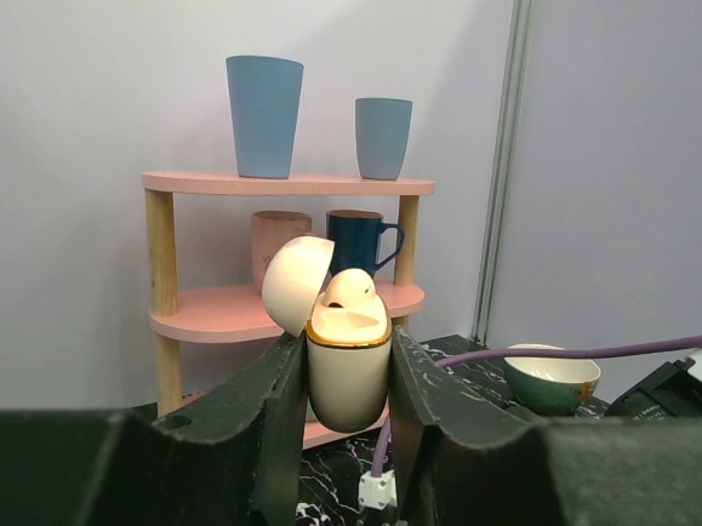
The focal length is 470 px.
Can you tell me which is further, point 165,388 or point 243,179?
point 165,388

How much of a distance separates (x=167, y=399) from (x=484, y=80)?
0.830 m

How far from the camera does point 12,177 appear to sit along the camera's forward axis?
1.870 ft

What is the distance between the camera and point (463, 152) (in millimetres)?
980

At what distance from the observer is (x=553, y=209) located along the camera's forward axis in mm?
946

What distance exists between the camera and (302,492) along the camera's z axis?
1.821 ft

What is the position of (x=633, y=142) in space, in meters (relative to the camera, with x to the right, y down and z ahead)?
(0.485, -0.207, 0.807)

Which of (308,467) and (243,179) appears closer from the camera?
(243,179)

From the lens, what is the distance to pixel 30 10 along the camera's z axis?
54.4 cm

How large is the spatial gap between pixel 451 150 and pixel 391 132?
36.6cm

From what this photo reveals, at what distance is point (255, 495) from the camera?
6.1cm

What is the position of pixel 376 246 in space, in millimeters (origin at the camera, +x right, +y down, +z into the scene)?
(38, -24, 705)

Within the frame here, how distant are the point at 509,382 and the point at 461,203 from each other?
1.311ft

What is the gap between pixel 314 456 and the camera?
2.038 ft

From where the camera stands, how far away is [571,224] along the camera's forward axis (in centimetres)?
91.6

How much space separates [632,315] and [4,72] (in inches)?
38.99

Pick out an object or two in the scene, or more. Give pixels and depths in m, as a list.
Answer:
- charging case (348,372): 0.114 m

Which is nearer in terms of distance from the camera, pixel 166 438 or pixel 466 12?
pixel 166 438
